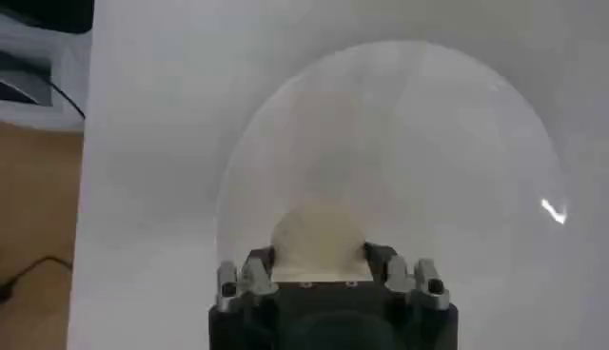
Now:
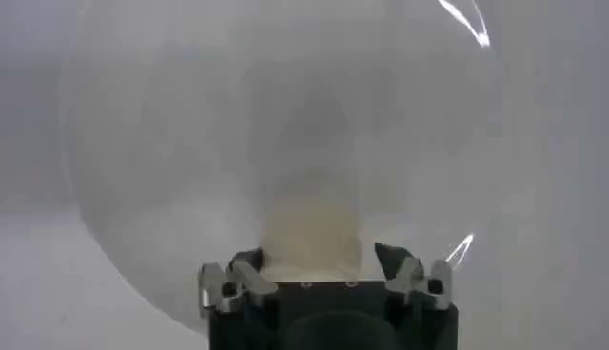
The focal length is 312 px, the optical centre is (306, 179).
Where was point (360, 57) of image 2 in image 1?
[456, 178]
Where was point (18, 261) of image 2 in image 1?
[159, 296]
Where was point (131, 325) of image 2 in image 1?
out of view
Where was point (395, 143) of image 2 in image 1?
[472, 252]
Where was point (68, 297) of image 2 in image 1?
[187, 332]
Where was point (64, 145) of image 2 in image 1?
[215, 212]
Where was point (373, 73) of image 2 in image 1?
[464, 192]
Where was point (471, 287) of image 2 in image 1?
out of view
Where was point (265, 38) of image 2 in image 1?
[384, 153]
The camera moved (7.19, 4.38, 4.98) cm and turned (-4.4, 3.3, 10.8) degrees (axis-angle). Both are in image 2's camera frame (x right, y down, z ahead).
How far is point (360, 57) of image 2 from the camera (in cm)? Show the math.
In image 1: (456, 178)
Lens distortion: small
Corrected for the turn = (456, 178) rotated by (4.4, -3.3, -10.8) degrees = (430, 128)
Disparity in y = 128 - 57 = 71 px
Pixels from centre = 128 - 179 = -51 px
Depth = (focal length · move down - pixels from centre · move ahead) / disparity = (312 · 4.38 - (-51) · 4.98) / 71 = (1366.56 - (-253.98)) / 71 = 1620.54 / 71 = 22.8 cm
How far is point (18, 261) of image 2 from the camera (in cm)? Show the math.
In image 1: (159, 296)
Lens distortion: small
Corrected for the turn = (159, 296) rotated by (4.4, -3.3, -10.8) degrees = (164, 299)
Disparity in x = 164 - 18 = 146 px
Pixels from centre = 164 - 306 = -142 px
Depth = (focal length · move right - pixels from centre · move ahead) / disparity = (312 · 7.19 - (-142) · 4.98) / 146 = (2243.28 - (-707.16)) / 146 = 2950.44 / 146 = 20.2 cm
